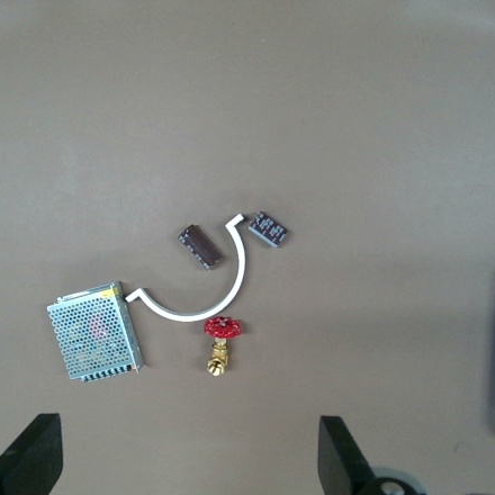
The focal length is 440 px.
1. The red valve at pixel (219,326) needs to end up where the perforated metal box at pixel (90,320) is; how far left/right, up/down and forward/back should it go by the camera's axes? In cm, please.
17.8 cm left, 0.8 cm up, 0.8 cm forward
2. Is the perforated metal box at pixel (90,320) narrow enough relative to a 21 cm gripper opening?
yes
